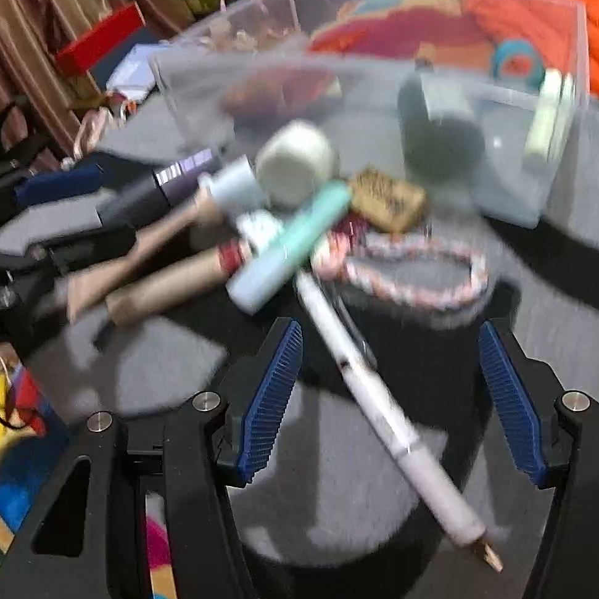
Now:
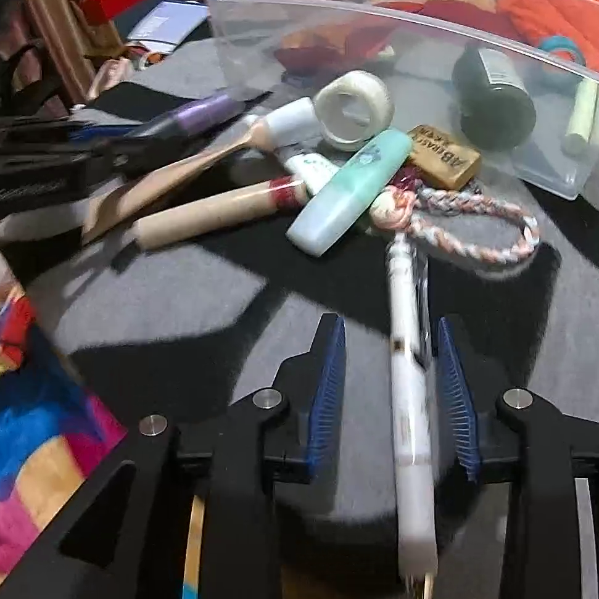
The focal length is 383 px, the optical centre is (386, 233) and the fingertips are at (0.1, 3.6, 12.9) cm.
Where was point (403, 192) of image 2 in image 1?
[338, 242]
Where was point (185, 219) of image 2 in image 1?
[148, 292]
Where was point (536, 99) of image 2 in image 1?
[487, 121]
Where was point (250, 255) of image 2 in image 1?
[209, 323]
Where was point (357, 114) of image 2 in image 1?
[297, 170]
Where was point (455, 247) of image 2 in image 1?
[391, 296]
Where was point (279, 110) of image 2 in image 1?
[222, 176]
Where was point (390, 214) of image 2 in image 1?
[326, 266]
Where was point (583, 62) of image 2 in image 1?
[541, 64]
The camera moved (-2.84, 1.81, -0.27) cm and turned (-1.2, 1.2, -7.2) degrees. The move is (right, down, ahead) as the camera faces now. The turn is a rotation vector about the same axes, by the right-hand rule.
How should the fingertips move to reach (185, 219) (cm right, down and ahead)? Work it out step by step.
Same point in image 1: (148, 292)
Lens distortion: too large to triangulate
Depth ≈ 15.5 cm
Right of the camera ≈ -9.0 cm
Down from the camera ≈ -0.6 cm
Offset = (right, down, depth) - fingertips = (-9.0, -0.6, 15.5) - (0.1, 3.6, 12.9) = (-9.1, -4.2, 2.6) cm
Between the fingers? no
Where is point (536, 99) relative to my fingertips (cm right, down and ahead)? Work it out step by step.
Same point in image 1: (487, 121)
Lens distortion: too large to triangulate
Depth ≈ 15.5 cm
Right of the camera ≈ 6.7 cm
Down from the camera ≈ -6.0 cm
Offset = (right, down, depth) - fingertips = (6.7, -6.0, 15.5) - (0.1, 3.6, 12.9) = (6.6, -9.6, 2.6) cm
Between the fingers? no
